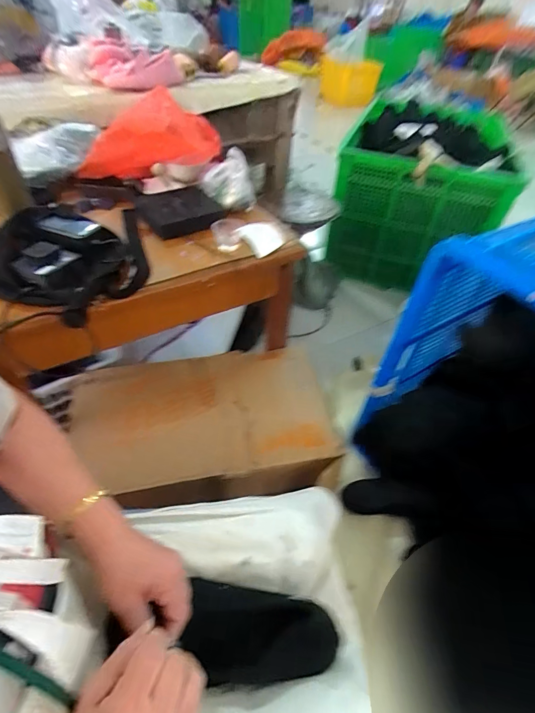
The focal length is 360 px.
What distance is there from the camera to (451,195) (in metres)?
1.276

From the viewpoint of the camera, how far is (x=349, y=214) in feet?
4.671

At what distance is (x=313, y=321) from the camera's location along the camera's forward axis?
1384 millimetres

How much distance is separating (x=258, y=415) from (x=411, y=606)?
544 millimetres

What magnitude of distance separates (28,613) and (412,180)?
1455mm

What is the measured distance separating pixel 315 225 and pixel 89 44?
33.39 inches

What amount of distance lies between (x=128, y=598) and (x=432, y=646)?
0.713m

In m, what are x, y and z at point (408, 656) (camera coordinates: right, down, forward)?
(0.295, 0.624, 0.749)

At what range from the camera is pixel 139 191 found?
0.765 meters

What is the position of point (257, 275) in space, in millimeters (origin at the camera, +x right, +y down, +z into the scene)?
(-18, -150, 669)

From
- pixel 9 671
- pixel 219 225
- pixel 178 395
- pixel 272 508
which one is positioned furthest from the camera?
pixel 178 395

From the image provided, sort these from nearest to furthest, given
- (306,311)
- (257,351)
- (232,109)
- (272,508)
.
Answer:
1. (272,508)
2. (257,351)
3. (232,109)
4. (306,311)

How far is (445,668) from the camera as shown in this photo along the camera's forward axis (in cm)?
71.0

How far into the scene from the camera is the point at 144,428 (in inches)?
29.41

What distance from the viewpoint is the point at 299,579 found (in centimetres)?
44.1

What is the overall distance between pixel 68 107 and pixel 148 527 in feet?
3.478

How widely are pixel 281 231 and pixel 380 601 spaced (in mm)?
848

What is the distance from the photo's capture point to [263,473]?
70.3 cm

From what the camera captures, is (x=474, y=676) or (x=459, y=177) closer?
(x=474, y=676)

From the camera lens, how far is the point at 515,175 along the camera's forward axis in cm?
121.4

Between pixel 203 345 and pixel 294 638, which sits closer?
pixel 294 638

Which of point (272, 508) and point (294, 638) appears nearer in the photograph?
point (294, 638)

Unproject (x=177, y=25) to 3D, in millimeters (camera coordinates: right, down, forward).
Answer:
(-412, -1520, 1651)
